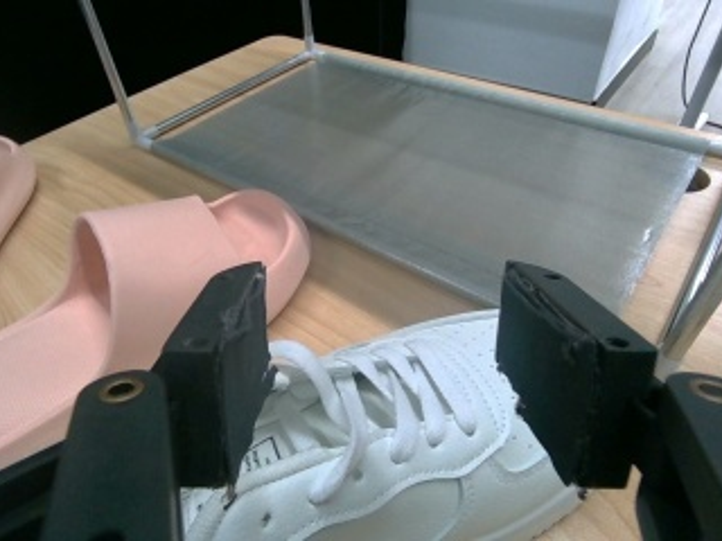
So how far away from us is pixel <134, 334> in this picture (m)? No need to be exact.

Somewhere near 0.24m.

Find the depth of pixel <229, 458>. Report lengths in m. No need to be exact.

Estimated at 0.07m.

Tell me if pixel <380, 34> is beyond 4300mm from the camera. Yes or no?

no

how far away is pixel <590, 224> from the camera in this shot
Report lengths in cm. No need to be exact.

Roughly 36cm from the viewpoint.

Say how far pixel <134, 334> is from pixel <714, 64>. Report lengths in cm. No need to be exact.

That's roughly 176cm.

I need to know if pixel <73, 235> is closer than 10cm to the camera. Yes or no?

no

